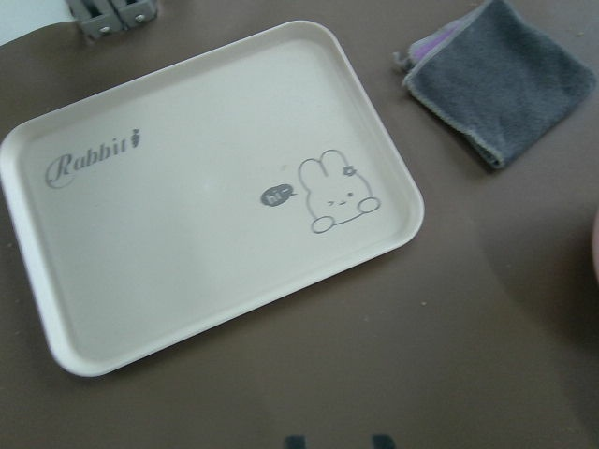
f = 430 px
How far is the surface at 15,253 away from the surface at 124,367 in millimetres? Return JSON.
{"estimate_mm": 133}
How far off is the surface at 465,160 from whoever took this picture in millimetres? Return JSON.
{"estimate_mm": 363}
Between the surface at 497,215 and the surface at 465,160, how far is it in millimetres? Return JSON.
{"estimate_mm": 53}
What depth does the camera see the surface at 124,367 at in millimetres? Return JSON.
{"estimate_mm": 328}
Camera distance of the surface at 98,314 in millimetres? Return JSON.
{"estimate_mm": 338}
